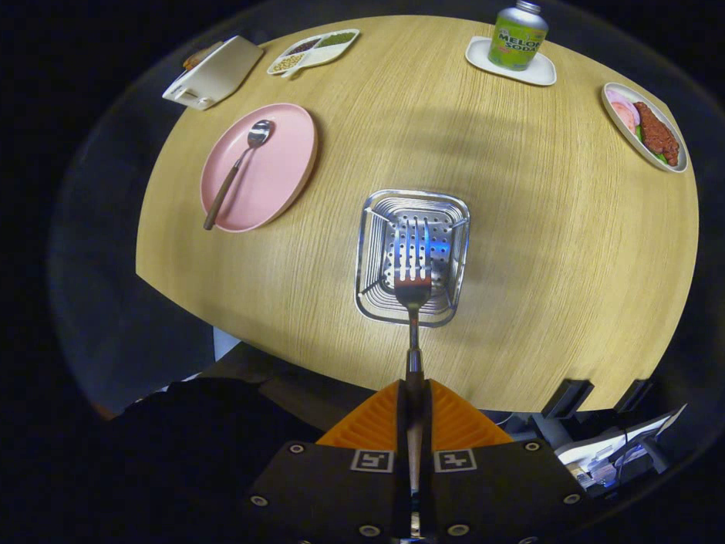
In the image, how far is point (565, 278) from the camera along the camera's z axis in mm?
217

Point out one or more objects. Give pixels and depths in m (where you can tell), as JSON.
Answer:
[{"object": "shiny perforated wire cutlery holder", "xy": [378, 259]}, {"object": "pink plate", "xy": [286, 175], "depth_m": 0.293}, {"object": "fork", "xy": [413, 302], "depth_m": 0.158}]

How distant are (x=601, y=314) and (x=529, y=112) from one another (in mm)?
308

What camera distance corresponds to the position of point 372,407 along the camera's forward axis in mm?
105

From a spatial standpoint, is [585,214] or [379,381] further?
[379,381]

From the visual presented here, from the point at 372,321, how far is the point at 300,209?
18.1 cm

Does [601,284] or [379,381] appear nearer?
[601,284]

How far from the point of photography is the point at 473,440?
0.067 metres

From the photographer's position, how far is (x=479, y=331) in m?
0.264

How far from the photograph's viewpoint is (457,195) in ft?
0.808

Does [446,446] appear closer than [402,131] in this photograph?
Yes

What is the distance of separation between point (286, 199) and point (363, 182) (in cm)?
9.2

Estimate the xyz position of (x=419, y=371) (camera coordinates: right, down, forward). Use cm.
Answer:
(3.0, 6.5, 13.1)

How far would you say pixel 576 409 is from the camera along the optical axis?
0.213 m

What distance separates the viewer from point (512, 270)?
0.787ft

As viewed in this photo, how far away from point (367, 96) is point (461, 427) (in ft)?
1.264

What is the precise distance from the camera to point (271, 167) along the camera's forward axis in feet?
0.983

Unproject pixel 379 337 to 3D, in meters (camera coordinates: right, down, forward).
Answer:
(0.018, 0.092, 0.299)
